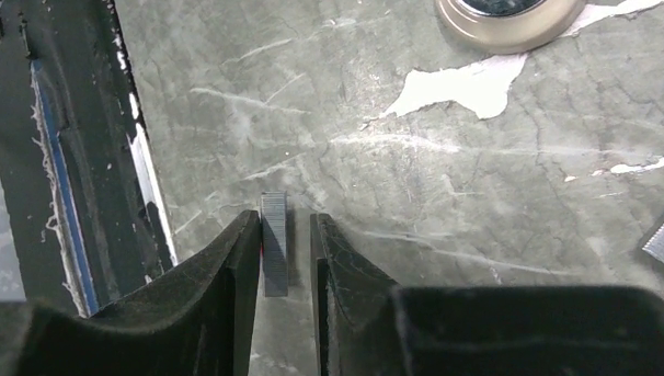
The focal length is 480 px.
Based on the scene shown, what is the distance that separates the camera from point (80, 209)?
0.713 ft

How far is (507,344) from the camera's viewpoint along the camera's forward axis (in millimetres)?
33

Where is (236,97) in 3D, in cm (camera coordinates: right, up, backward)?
(-3.5, 3.3, -16.9)

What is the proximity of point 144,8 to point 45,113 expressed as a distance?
0.080 m

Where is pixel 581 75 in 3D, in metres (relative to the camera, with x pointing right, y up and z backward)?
(0.060, 0.027, -0.116)

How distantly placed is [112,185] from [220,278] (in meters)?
0.138

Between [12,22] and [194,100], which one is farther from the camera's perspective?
[12,22]

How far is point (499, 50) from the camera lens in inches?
4.78

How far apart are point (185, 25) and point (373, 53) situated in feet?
0.269

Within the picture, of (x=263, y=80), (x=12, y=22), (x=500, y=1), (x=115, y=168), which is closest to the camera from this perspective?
(x=500, y=1)

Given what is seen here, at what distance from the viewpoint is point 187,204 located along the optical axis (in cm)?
18.5

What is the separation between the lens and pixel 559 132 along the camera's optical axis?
0.119m

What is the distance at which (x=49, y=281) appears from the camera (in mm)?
230

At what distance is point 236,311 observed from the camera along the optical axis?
0.102m

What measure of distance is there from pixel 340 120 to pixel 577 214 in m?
0.070

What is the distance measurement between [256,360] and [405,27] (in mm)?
124

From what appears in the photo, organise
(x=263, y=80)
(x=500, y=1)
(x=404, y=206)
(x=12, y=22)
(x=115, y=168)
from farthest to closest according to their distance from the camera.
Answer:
(x=12, y=22) > (x=115, y=168) > (x=263, y=80) > (x=404, y=206) > (x=500, y=1)

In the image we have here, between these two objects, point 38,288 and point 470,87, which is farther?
point 38,288

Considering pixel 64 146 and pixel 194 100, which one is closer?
pixel 194 100

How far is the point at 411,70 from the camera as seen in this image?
0.447ft

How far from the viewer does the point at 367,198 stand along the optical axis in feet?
0.480

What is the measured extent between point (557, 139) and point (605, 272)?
0.033m

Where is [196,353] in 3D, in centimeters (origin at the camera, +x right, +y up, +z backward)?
(-2.0, -2.4, -6.8)
